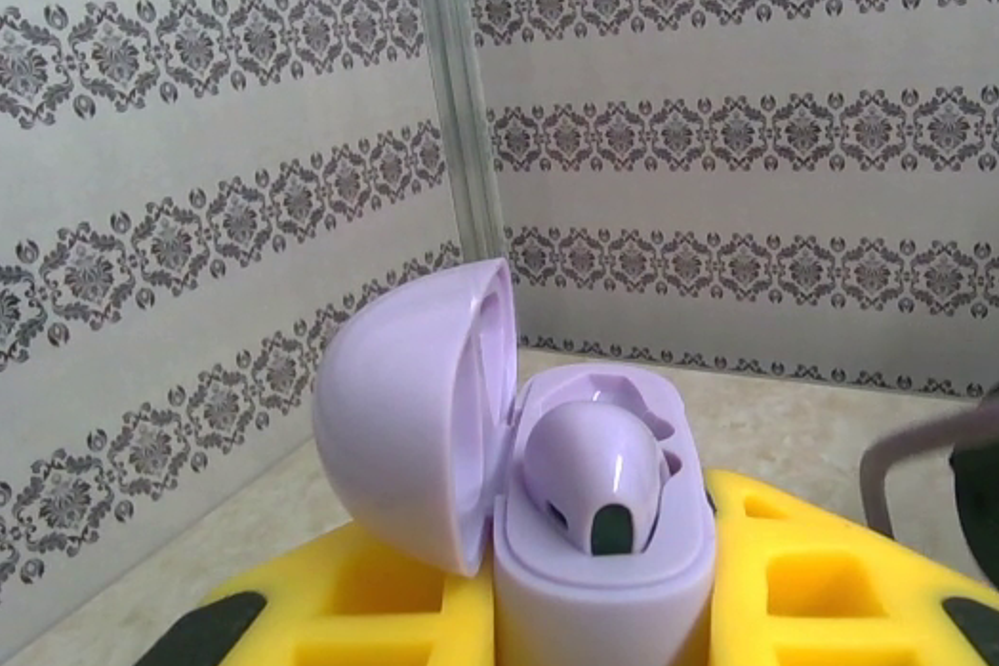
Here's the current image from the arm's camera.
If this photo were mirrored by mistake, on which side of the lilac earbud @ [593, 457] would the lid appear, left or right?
right
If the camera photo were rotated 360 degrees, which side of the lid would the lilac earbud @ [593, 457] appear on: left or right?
right
